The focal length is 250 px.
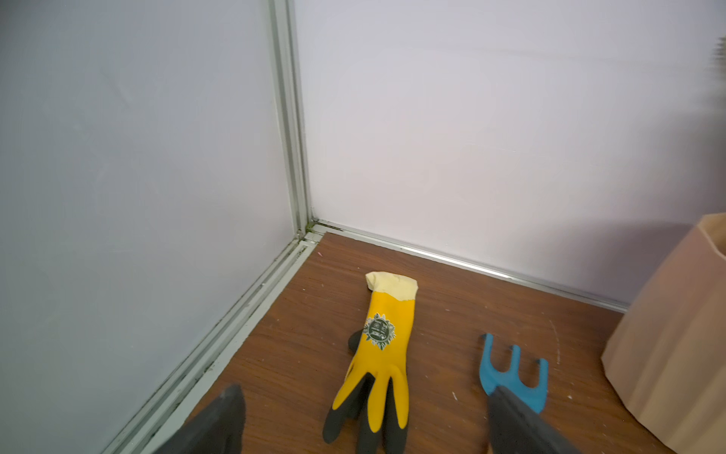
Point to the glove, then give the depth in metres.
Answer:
(376, 366), 0.282 metres

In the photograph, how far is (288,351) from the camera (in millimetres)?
321

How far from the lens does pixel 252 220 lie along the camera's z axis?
15.65 inches

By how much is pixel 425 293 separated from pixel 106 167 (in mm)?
392

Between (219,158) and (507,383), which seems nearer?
(507,383)

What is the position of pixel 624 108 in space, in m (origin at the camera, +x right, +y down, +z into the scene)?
(0.302, -0.150, 0.295)

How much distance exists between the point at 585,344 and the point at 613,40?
348 millimetres

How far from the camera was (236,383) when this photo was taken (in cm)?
29.1

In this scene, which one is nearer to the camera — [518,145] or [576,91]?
[576,91]

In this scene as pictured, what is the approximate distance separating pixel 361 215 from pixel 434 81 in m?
0.25

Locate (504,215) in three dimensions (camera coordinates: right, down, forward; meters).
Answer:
(0.228, -0.046, 0.413)

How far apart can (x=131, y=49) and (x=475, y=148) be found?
0.39 meters

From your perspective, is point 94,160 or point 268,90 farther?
point 268,90

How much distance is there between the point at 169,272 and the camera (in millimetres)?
280

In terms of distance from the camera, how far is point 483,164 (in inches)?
15.05

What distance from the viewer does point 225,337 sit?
34.4 centimetres

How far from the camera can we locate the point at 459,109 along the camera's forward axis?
352mm

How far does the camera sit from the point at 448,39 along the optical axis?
315mm
